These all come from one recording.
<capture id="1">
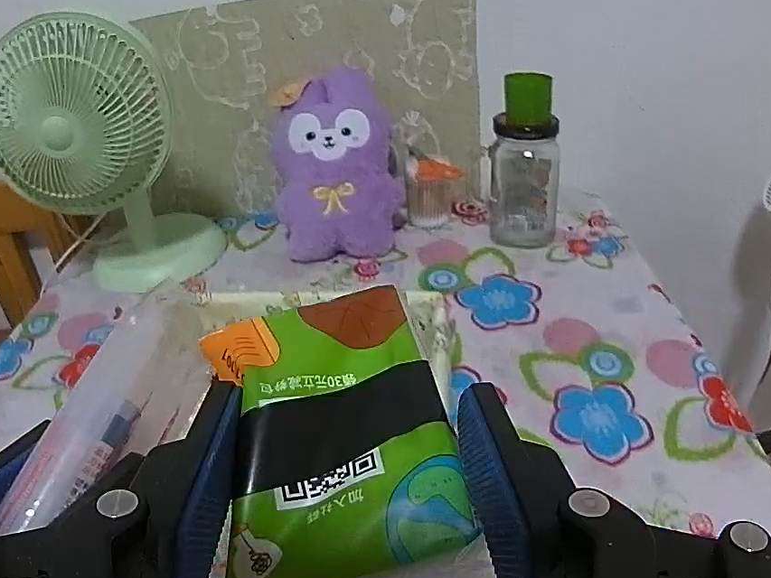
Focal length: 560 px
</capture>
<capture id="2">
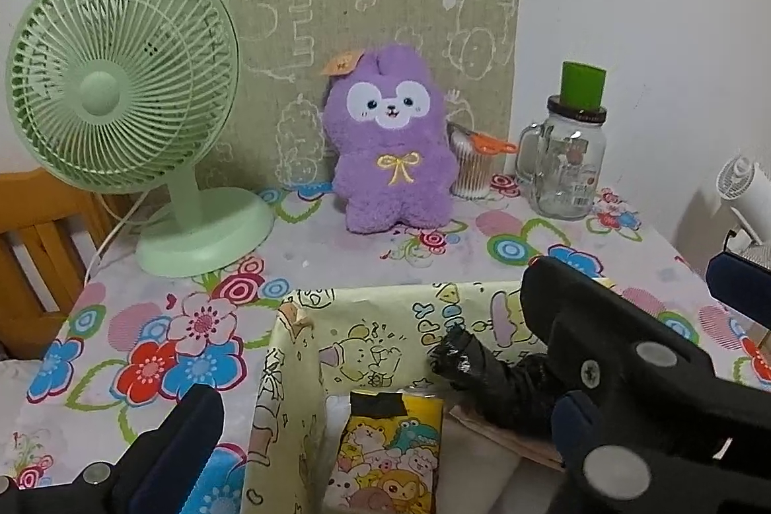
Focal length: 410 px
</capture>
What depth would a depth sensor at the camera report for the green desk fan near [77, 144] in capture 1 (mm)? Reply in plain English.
466 mm, roughly.

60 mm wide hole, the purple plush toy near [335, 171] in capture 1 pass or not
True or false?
false

